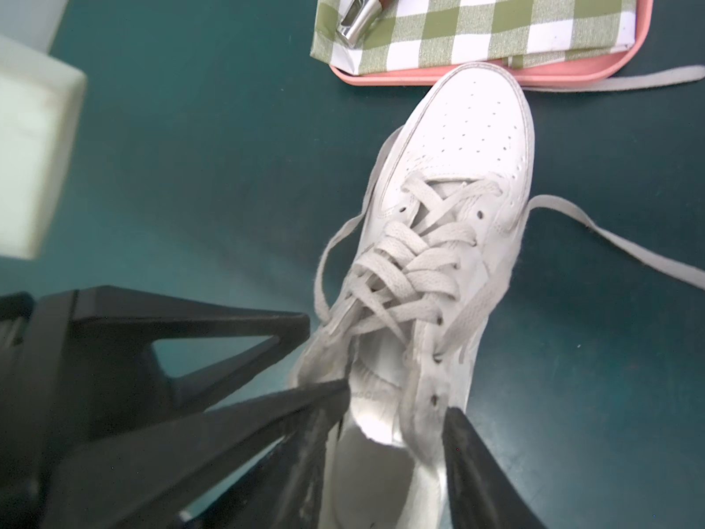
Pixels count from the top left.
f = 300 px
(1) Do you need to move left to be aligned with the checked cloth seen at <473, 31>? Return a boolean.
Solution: false
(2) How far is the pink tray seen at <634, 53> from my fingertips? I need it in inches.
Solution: The pink tray seen at <634, 53> is 9.8 in away.
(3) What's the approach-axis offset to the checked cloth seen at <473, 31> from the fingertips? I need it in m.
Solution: 0.193 m in the pointing direction.
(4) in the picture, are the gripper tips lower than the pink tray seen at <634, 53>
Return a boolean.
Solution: True.
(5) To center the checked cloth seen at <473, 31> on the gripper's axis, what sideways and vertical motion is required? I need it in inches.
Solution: Aligning the claw with the checked cloth seen at <473, 31> in the gripper's frame takes 2.7 in right and 5.1 in up.
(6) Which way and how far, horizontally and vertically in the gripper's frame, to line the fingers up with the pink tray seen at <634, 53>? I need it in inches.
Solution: To center the pink tray seen at <634, 53> on the tool axis, the gripper moves 6.2 in right and 4.4 in up.
